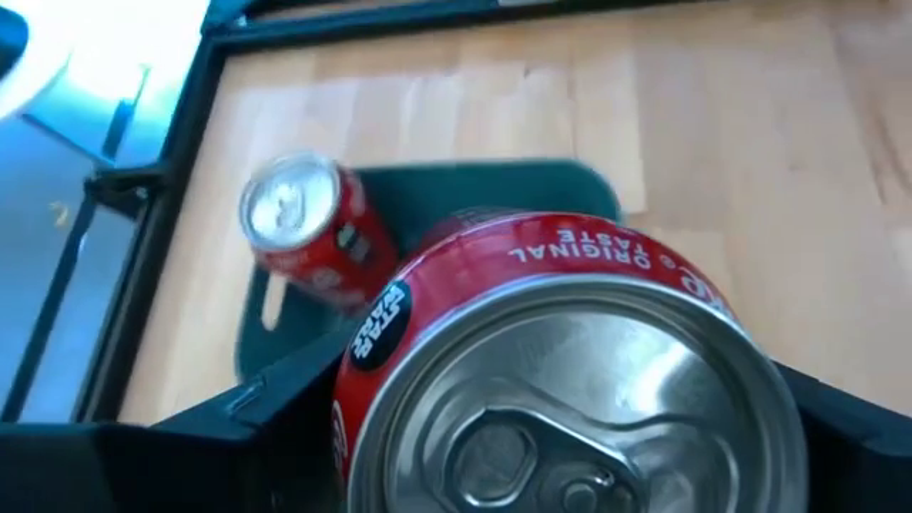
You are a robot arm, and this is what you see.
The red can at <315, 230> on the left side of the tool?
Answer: yes
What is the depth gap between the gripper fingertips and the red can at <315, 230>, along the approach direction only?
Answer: approximately 4.6 inches
